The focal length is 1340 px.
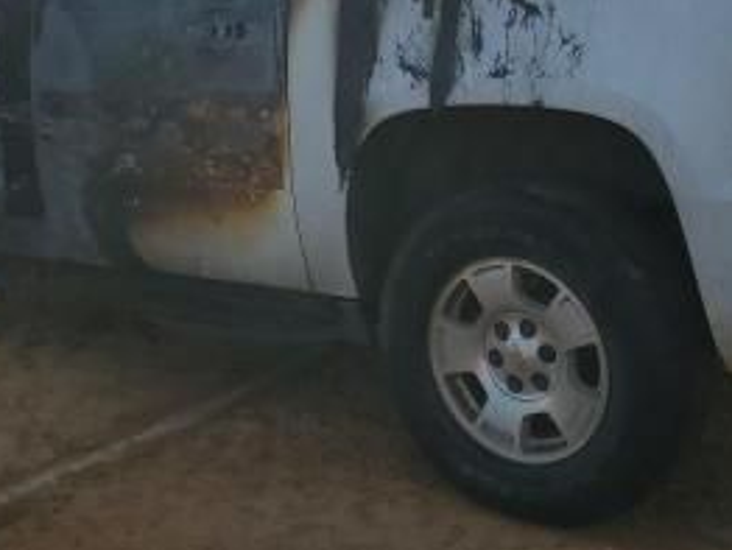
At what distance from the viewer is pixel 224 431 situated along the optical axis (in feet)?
13.9

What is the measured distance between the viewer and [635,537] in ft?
11.3

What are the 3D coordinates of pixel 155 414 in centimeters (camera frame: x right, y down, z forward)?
(-67, 44, 439)

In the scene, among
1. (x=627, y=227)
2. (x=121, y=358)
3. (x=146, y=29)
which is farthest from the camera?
(x=121, y=358)

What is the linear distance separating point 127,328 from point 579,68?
8.81 feet

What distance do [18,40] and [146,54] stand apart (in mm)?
655

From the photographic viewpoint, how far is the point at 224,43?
377 centimetres

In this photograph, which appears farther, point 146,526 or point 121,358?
point 121,358

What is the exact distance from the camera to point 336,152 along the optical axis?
3.58m

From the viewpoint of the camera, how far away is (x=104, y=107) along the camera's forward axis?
4128mm

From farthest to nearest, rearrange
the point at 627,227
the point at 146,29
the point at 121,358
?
the point at 121,358 > the point at 146,29 > the point at 627,227

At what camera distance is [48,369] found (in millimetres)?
4831

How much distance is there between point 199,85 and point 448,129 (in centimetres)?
78

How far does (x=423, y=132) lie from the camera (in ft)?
11.7

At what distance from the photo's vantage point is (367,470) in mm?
3918

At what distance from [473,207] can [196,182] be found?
3.16ft

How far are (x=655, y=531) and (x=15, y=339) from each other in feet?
8.81

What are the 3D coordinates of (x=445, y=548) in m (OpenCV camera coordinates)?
(0.20, 0.67, 3.43)

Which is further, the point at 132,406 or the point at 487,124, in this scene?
the point at 132,406

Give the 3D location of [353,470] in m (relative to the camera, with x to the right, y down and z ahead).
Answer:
(-0.03, 0.55, 3.92)

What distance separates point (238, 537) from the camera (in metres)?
3.53

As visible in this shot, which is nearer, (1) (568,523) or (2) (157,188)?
(1) (568,523)

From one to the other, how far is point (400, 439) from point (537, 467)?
753mm
